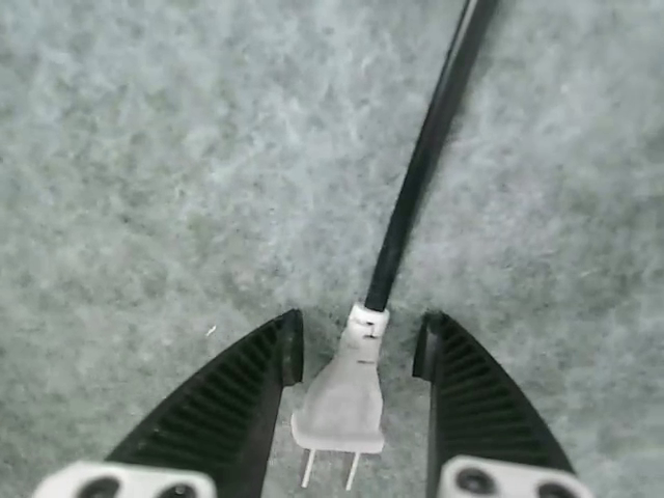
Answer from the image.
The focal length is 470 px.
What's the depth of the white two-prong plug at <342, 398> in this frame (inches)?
4.7 in.
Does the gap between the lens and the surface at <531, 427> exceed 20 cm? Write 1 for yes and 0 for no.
0
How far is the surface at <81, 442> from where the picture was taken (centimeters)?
14.4 cm.
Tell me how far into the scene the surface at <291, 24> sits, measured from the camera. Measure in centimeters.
8.9 cm.
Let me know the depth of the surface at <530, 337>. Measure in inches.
4.6 in.
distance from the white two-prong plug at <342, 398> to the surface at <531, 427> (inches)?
2.0 in.
